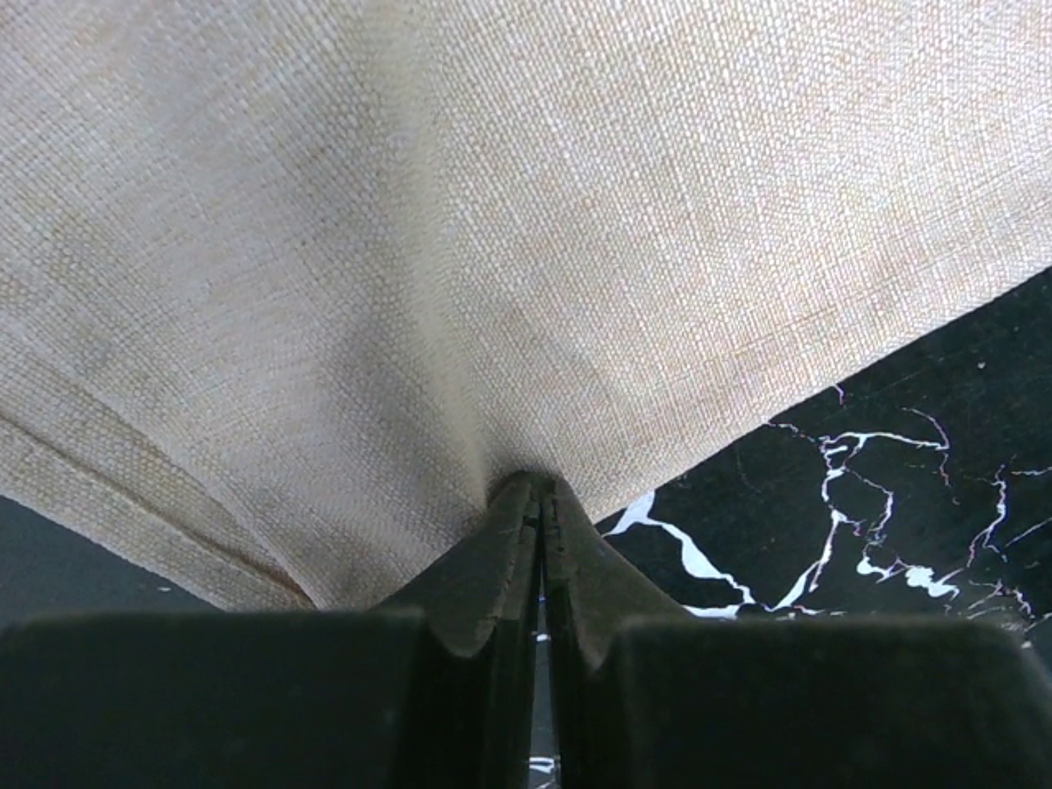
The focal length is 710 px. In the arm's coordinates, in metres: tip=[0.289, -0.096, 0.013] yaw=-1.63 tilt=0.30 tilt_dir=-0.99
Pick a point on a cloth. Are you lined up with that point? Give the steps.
Cloth: at (322, 258)
Going straight down, the gripper lands at: (537, 485)
Gap right in the picture ≈ -0.033 m
Gap up in the picture ≈ 0.060 m
Picture right, in the arm's axes = (cos(yaw), sin(yaw)) = (cos(-1.63), sin(-1.63)) = (-0.059, -0.998)
Picture up, in the arm's axes = (-sin(yaw), cos(yaw)) = (0.998, -0.059)
Move = gap right × picture right + gap up × picture up = -0.033 × (-0.059, -0.998) + 0.060 × (0.998, -0.059) = (0.062, 0.029) m
New position = tip + move = (0.289, -0.096) + (0.062, 0.029) = (0.351, -0.067) m
Length of the move = √(0.062² + 0.029²) = 0.068 m
Lined up (within 0.02 m)? 0.068 ≥ 0.02, so no
